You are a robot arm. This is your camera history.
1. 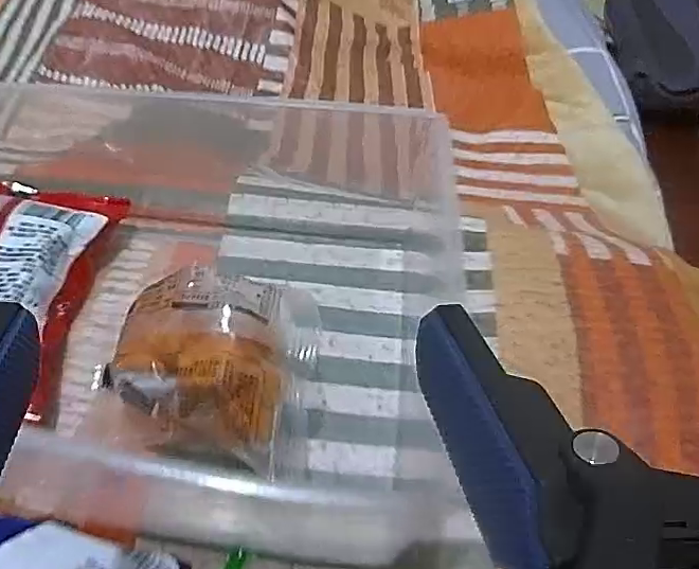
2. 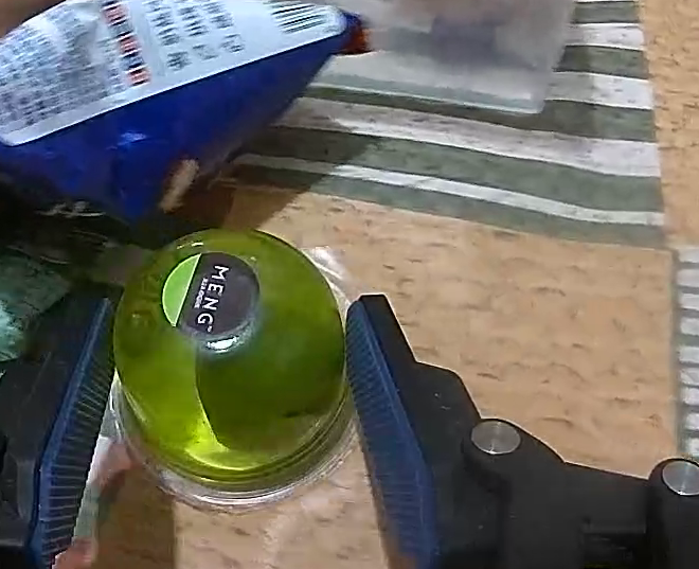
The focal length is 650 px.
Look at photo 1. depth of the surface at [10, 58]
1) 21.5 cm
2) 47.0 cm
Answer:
2
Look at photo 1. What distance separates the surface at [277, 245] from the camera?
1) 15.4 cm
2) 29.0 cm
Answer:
2
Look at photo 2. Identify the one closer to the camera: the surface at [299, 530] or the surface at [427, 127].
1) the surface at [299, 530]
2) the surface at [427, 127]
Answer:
1
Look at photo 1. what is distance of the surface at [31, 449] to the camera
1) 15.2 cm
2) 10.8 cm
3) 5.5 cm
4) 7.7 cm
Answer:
1
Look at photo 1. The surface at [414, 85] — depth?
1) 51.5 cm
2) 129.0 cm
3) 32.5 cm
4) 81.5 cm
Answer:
1
